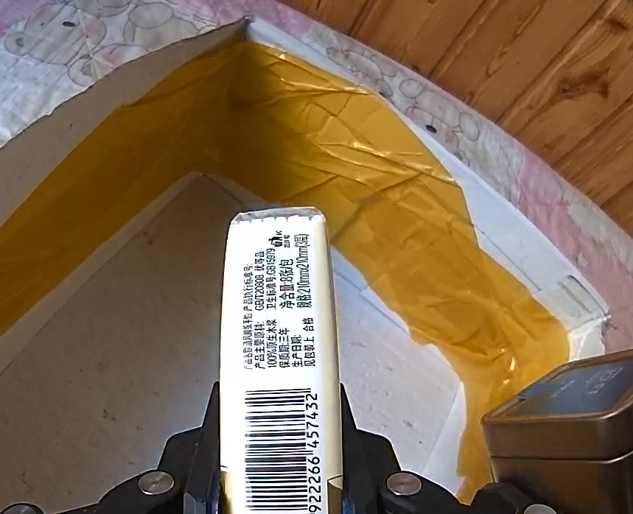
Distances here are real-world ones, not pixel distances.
Please compute the straight-line distance between point (278,213) and point (612,110). Answer in a sentence.

The distance is about 45.4 cm.

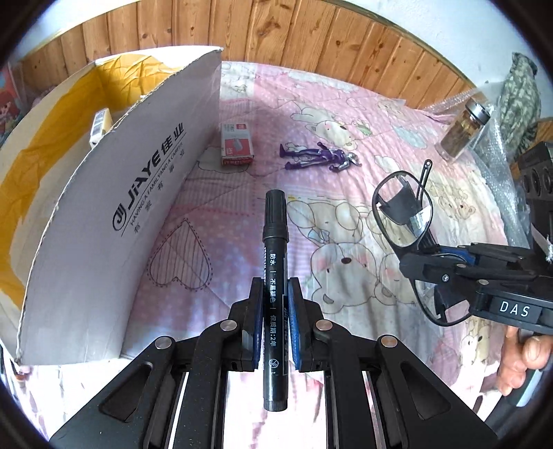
Please compute the straight-line distance between point (345,66) and point (390,344). Answer in a sentence.

The distance is about 59.9 cm.

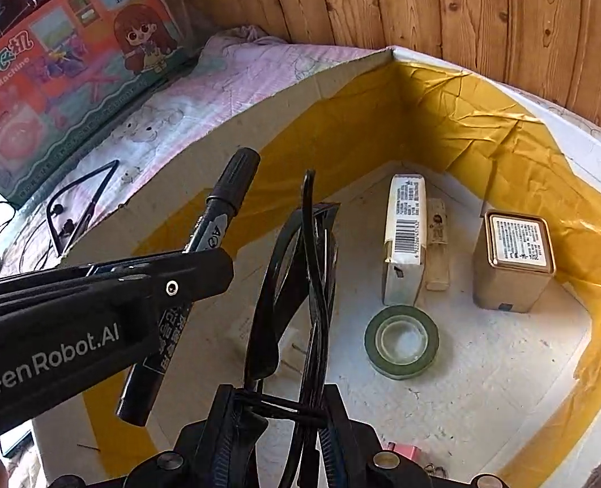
Please compute the straight-line distance between point (396,129) and point (423,394). Answer in a sentence.

The distance is about 20.5 cm.

